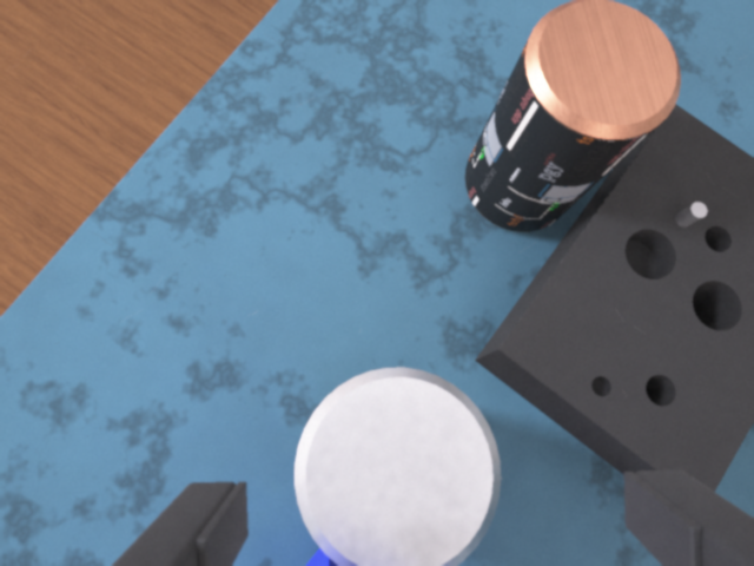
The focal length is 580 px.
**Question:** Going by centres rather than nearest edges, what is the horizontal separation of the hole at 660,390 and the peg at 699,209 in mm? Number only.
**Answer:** 91

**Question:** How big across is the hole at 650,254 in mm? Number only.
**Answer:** 27

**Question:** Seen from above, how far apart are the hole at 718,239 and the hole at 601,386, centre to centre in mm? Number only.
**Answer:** 103

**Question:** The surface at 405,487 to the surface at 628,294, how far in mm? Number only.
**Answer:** 160

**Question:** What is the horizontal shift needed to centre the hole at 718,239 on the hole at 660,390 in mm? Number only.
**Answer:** 87

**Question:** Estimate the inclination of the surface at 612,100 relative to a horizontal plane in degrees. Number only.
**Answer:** 0

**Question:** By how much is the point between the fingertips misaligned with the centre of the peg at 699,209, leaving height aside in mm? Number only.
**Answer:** 197

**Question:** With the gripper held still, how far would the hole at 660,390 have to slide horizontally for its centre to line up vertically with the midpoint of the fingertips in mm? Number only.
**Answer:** 136

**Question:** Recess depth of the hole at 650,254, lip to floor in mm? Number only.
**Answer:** 18

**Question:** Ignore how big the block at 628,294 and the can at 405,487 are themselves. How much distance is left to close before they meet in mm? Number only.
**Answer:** 38

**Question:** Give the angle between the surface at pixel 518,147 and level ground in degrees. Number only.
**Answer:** 90

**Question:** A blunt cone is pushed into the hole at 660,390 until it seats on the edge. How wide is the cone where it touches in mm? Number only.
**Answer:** 15

